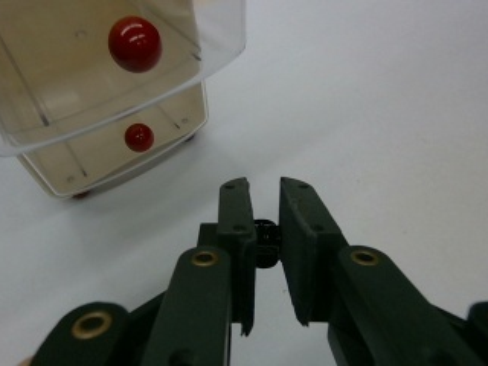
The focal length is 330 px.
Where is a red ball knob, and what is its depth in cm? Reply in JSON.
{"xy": [134, 35], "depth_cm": 10.4}
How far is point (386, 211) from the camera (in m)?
0.234
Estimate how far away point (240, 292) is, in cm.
7.9
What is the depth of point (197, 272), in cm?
6.8
